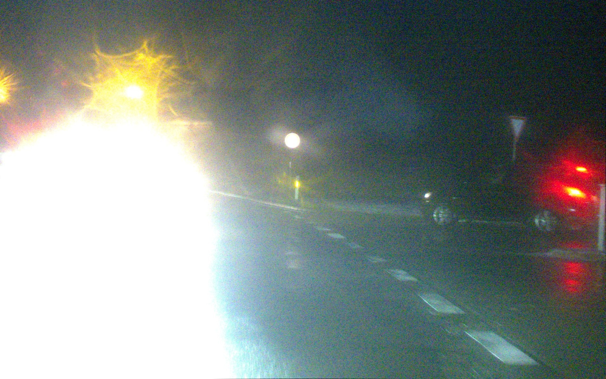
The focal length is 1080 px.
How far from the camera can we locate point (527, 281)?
15.0 metres

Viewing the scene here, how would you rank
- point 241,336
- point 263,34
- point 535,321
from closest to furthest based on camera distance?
point 241,336 < point 535,321 < point 263,34

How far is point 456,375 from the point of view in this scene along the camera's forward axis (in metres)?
8.04

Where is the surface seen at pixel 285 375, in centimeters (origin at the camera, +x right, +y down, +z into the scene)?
(-11, 139, 797)

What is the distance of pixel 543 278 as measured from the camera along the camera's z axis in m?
15.3

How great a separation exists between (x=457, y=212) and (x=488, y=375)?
19.4 m

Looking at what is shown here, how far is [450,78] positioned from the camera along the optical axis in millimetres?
31122

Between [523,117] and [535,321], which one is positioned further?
[523,117]

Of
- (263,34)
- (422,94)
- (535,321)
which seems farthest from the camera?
(422,94)

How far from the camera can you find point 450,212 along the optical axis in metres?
27.3

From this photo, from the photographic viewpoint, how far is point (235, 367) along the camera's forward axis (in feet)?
27.2

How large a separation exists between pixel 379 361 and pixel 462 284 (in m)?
5.83

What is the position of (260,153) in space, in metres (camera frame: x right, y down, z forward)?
(-1.68, -1.34, 44.96)

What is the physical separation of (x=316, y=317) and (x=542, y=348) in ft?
9.59

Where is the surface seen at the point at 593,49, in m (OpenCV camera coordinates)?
(9.42, -4.37, 34.79)

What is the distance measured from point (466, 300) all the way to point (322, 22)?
32899mm

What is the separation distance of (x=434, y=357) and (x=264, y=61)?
36.4 m

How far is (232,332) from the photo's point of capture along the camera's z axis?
10051mm

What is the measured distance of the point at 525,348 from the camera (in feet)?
30.2

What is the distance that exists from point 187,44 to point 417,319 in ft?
155

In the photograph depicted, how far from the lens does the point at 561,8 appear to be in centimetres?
4075
